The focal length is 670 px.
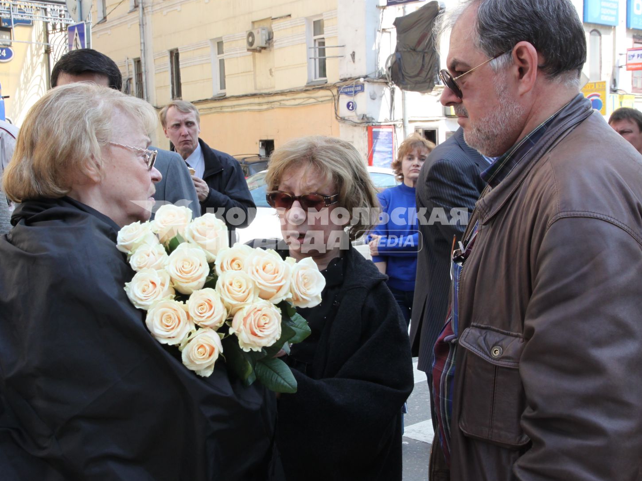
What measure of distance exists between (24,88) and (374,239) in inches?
374

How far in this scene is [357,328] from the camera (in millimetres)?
2212

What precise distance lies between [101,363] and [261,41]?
18.9 meters

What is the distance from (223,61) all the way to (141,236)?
20.8m

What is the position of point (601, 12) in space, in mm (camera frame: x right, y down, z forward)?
(8869, -7224, 21546)

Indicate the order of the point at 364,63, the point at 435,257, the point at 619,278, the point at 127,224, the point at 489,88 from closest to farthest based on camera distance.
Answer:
the point at 619,278 < the point at 489,88 < the point at 127,224 < the point at 435,257 < the point at 364,63

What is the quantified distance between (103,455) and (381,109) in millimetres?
16589

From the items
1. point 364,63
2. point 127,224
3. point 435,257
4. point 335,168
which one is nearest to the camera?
point 127,224

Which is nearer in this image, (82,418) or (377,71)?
(82,418)

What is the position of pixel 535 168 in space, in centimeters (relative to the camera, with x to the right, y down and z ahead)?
(50, -17, 159)

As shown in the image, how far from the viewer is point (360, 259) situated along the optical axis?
2457mm

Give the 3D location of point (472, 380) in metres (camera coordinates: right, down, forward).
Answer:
(0.36, 0.34, 1.63)

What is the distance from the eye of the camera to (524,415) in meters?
1.47

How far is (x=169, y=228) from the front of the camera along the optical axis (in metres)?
1.80

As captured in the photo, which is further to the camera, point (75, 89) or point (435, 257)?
point (435, 257)

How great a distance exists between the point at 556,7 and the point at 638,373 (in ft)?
2.84

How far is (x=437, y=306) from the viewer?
3.76 meters

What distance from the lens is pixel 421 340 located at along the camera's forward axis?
3.88 m

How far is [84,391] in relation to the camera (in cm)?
156

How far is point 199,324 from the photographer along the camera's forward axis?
1.62 m

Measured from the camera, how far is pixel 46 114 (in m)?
1.87

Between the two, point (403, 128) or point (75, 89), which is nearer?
point (75, 89)

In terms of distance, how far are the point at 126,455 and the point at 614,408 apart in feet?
3.51
